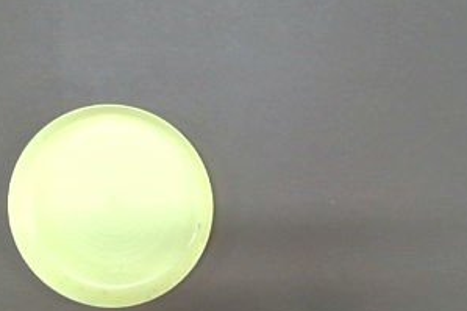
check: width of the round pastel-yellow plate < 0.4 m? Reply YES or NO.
YES

